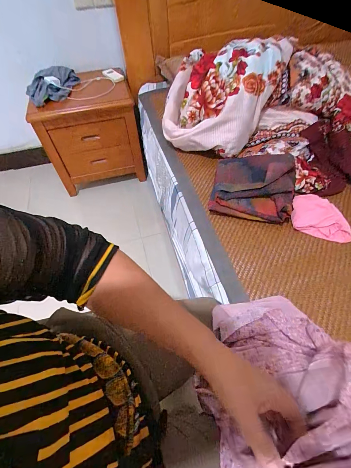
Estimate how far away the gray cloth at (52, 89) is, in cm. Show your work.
Edges: (26, 94), (77, 76)
Actual size ≈ 27.8 cm
Size in the image = √((77 − 26)² + (94 − 76)²) = 54 px
Focal length ≈ 240 px
Depth = focal length × actual size / size in the image = 240 × 27.8 / 54 = 123.6 cm
